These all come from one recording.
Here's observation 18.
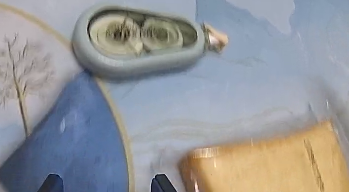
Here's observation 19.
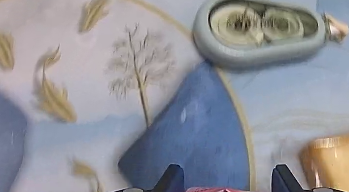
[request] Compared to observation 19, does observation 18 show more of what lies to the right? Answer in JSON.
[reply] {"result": "yes"}
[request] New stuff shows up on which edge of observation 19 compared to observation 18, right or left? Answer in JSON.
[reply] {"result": "left"}
